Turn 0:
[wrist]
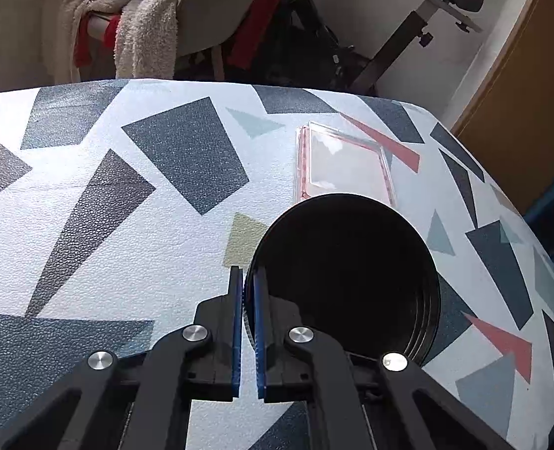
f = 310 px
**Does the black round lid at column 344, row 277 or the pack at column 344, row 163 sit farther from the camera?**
The pack.

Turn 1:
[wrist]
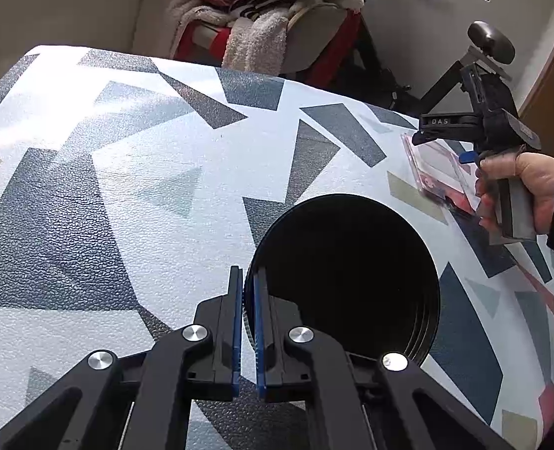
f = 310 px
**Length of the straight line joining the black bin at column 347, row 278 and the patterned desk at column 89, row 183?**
Approximately 179 mm.

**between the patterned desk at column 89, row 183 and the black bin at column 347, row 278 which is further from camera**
The patterned desk.

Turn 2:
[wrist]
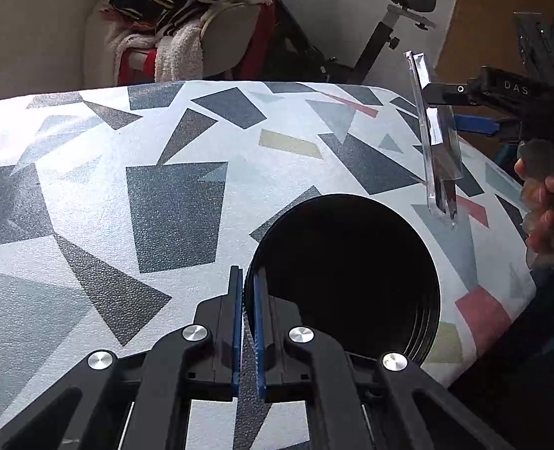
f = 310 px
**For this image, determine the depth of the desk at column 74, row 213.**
Approximately 247 mm.

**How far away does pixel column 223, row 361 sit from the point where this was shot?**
Approximately 72 mm.

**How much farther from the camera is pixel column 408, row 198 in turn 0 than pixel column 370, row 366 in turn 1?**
240 mm.

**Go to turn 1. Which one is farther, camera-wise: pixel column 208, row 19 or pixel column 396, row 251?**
Pixel column 208, row 19.

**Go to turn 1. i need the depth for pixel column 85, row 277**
Approximately 145 mm.

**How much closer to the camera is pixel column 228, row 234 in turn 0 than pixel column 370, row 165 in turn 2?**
191 mm.

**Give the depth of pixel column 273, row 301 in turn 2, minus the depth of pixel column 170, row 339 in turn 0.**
26 mm.

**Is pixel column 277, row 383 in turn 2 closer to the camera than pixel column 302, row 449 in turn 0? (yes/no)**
Yes.

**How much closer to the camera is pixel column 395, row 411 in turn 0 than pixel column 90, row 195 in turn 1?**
123 mm.

